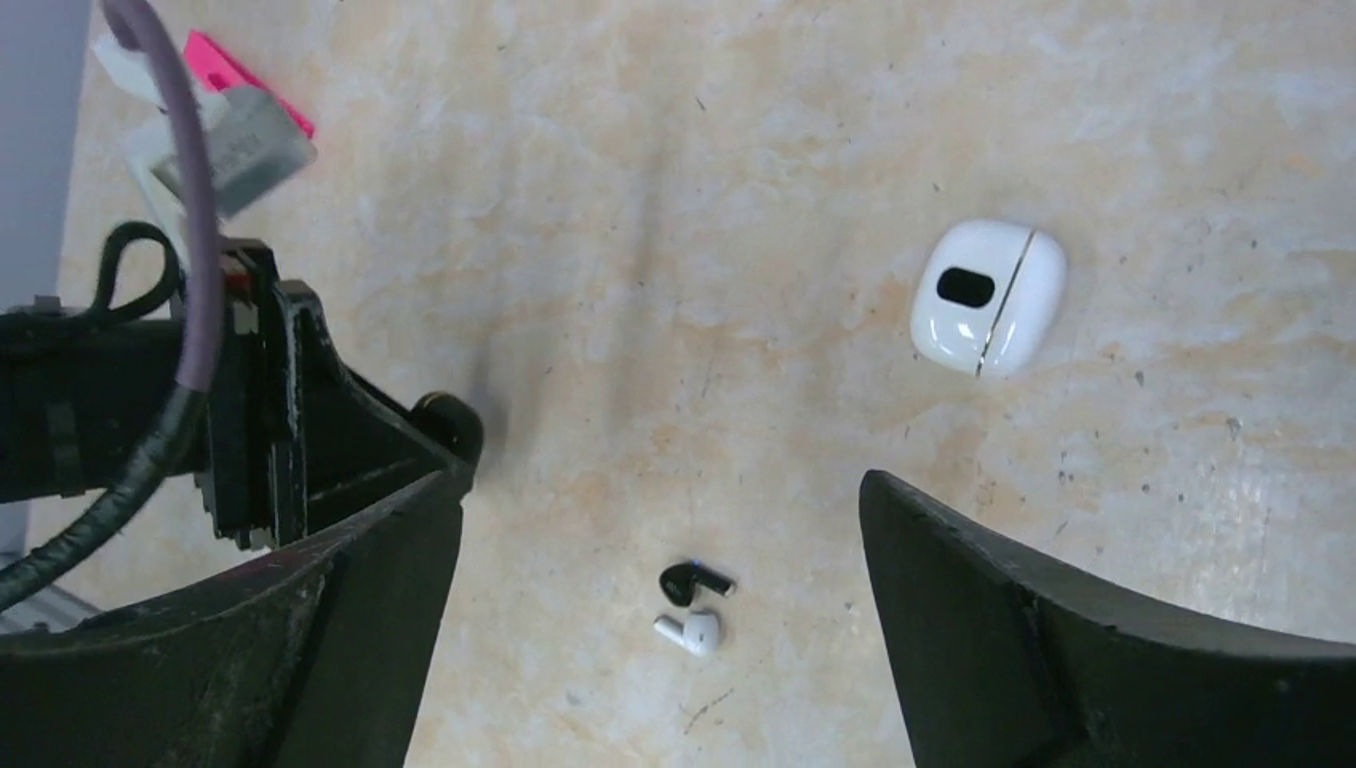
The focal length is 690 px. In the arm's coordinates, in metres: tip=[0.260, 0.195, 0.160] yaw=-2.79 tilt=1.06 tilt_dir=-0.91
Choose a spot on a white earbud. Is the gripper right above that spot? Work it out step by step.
White earbud: pixel (694, 636)
Going straight down, the gripper lands at: (837, 476)
Gap right in the image ≈ -0.059 m
Gap up in the image ≈ -0.067 m
Image right, in the arm's axes = (cos(yaw), sin(yaw)) = (cos(-2.79), sin(-2.79)) = (-0.939, -0.344)
Image up, in the arm's axes = (-sin(yaw), cos(yaw)) = (0.344, -0.939)
Move = gap right × image right + gap up × image up = -0.059 × (-0.939, -0.344) + (-0.067) × (0.344, -0.939) = (0.032, 0.083) m
Target = tip + move = (0.260, 0.195) + (0.032, 0.083) = (0.292, 0.278) m
Length of the move = √(0.032² + 0.083²) = 0.089 m
Lined up (within 0.02 m)? 0.089 ≥ 0.02, so no
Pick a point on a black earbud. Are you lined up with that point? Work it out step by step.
Black earbud: pixel (685, 575)
Going straight down, the gripper lands at: (837, 476)
Gap right in the image ≈ -0.065 m
Gap up in the image ≈ -0.043 m
Image right, in the arm's axes = (cos(yaw), sin(yaw)) = (cos(-2.79), sin(-2.79)) = (-0.939, -0.344)
Image up, in the arm's axes = (-sin(yaw), cos(yaw)) = (0.344, -0.939)
Move = gap right × image right + gap up × image up = -0.065 × (-0.939, -0.344) + (-0.043) × (0.344, -0.939) = (0.046, 0.063) m
Target = tip + move = (0.260, 0.195) + (0.046, 0.063) = (0.306, 0.258) m
Length of the move = √(0.046² + 0.063²) = 0.078 m
Lined up (within 0.02 m)? 0.078 ≥ 0.02, so no
